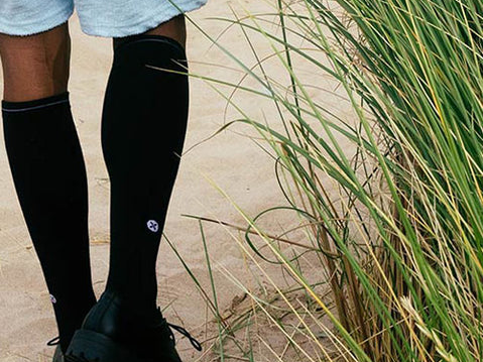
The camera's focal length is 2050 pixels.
1. how far the spot at pixel (216, 268) from the black knee sock near (141, 159)
Just about 0.63m.
2. how far away is the black knee sock near (141, 159) from the camera in this shot
Maybe 2.58m.
3. Estimate depth: the spot at pixel (216, 268).
I'd say 3.16m.
4. Along the viewing direction, how far away is the spot at pixel (72, 184)?
Roughly 2.67m.
5. Tell which is farther away: the spot at pixel (29, 66) or the spot at pixel (13, 314).
The spot at pixel (13, 314) is the more distant one.
6. What's the straight distance from the spot at pixel (72, 184) over to the spot at pixel (29, 66)?
0.17m
